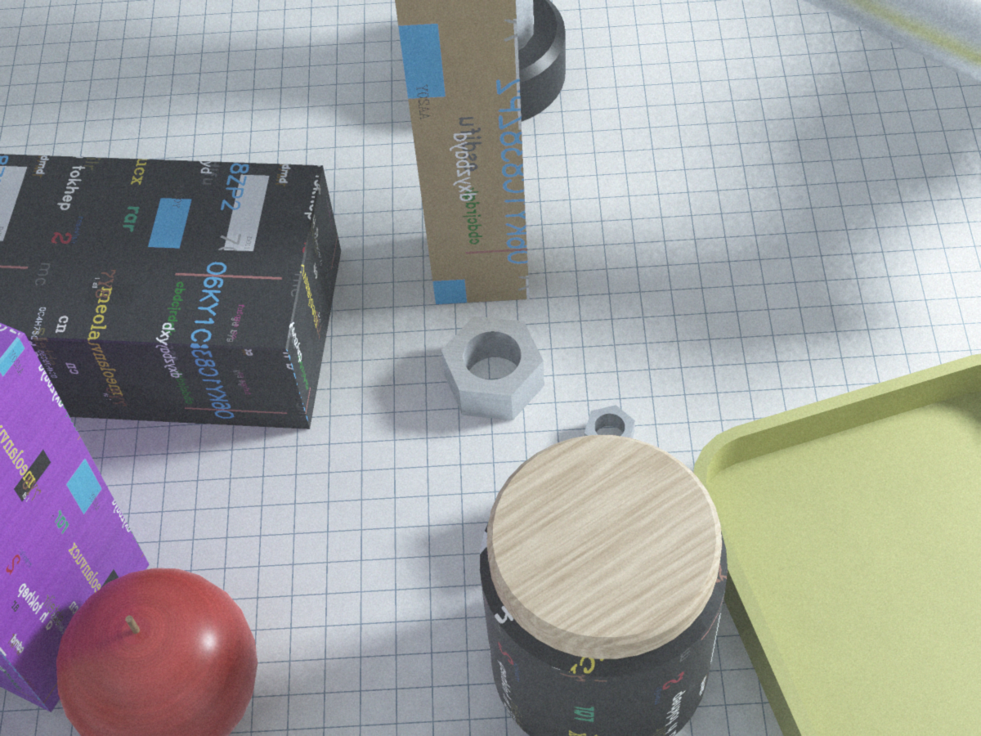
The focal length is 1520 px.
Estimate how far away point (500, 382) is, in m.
0.642
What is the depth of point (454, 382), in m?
0.648
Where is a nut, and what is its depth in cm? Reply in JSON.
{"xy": [488, 345], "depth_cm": 66.6}
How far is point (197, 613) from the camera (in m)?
0.546
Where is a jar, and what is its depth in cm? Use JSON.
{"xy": [602, 590], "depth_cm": 49.0}
